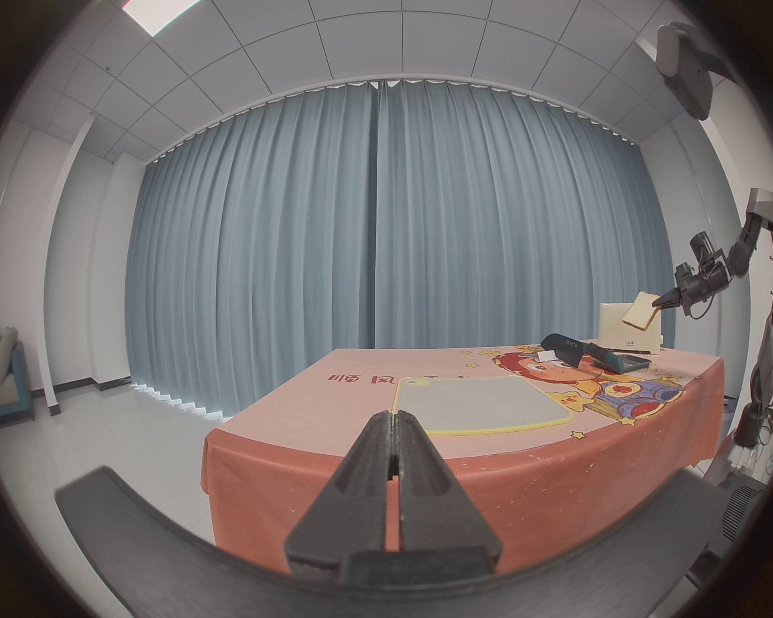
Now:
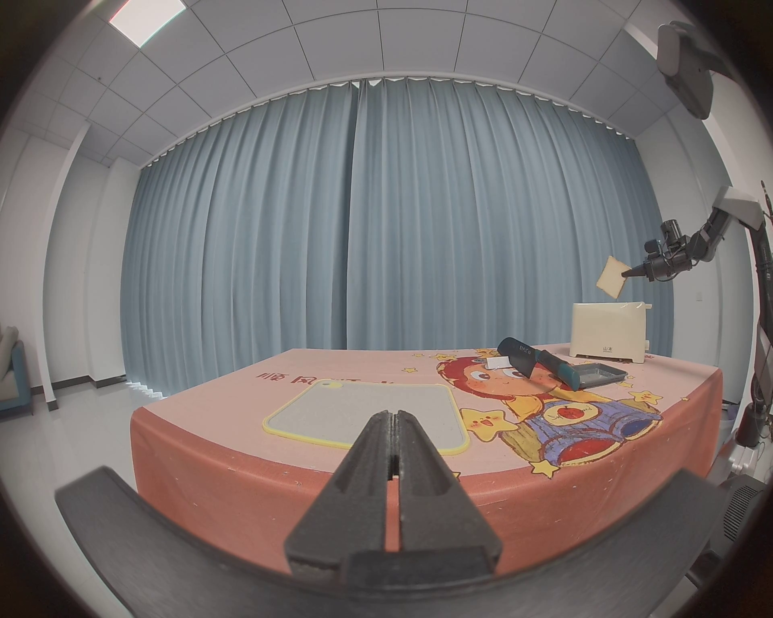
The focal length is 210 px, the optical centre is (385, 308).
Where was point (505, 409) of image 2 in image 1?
[576, 390]
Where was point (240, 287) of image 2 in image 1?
[259, 287]
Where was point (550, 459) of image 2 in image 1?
[627, 416]
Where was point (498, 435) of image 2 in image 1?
[584, 406]
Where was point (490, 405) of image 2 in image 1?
[563, 388]
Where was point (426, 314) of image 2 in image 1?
[452, 313]
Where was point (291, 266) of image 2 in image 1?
[315, 265]
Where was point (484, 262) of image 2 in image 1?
[506, 263]
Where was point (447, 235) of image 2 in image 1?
[471, 237]
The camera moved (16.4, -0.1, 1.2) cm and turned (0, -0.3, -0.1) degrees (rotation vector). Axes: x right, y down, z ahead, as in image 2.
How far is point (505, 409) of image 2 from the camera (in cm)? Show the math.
Same point in image 1: (576, 390)
Lens distortion: too large to triangulate
Depth by eye ≈ 26.1 cm
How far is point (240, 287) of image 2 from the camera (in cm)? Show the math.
Same point in image 1: (259, 287)
Lens distortion: too large to triangulate
Depth by eye ≈ 127.3 cm
